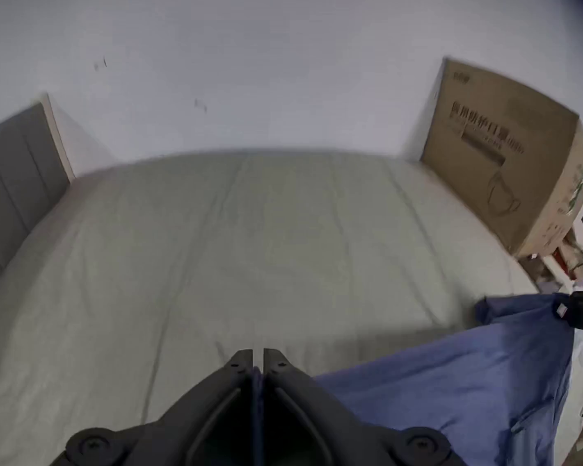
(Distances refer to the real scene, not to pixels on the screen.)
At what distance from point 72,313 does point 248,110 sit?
77.0cm

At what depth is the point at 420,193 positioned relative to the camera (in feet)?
2.327

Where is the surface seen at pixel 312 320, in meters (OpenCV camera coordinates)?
(0.033, 0.128, 0.329)

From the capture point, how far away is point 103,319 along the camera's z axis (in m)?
0.273

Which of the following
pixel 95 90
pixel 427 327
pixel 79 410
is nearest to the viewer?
pixel 79 410

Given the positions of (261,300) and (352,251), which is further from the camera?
(352,251)

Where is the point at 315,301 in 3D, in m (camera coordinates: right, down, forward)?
(0.040, 0.106, 0.356)

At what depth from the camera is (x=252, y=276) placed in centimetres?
38.0

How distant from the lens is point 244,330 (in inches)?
11.96

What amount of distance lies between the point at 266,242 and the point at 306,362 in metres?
0.239

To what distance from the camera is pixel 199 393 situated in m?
0.065

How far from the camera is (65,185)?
24.31 inches

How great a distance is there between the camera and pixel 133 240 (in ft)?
1.374

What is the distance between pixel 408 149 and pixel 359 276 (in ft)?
2.703

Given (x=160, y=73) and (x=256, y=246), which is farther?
(x=160, y=73)

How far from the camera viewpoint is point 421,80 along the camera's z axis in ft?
2.469

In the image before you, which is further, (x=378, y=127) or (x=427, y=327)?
(x=378, y=127)

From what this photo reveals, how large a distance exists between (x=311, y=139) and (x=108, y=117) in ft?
2.467

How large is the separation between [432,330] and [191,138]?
0.876 metres

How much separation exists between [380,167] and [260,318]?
72.9 centimetres

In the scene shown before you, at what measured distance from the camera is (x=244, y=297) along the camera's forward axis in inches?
13.67

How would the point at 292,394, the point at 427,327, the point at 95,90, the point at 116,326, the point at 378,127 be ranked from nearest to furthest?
1. the point at 292,394
2. the point at 116,326
3. the point at 427,327
4. the point at 95,90
5. the point at 378,127

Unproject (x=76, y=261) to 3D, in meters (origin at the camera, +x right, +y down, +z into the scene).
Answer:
(-0.457, 0.050, 0.351)
